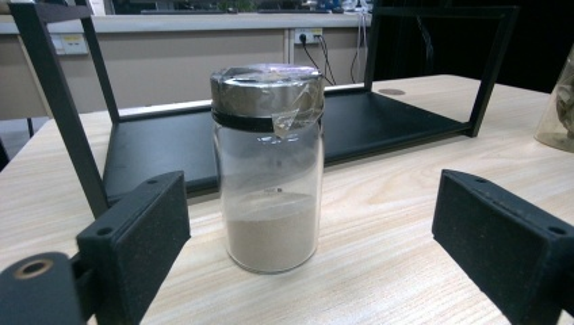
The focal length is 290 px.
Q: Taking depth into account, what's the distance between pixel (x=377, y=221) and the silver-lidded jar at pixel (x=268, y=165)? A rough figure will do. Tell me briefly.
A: Around 111 millimeters.
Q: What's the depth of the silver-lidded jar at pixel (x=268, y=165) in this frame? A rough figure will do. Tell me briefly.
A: 134 millimeters from the camera.
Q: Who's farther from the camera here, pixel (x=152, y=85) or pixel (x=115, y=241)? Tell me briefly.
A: Pixel (x=152, y=85).
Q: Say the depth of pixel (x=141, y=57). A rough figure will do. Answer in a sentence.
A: Its depth is about 1409 millimeters.
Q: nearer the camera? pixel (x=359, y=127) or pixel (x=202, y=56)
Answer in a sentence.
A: Pixel (x=359, y=127) is closer.
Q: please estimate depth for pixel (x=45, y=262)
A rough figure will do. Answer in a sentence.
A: I'd estimate 57 millimeters.
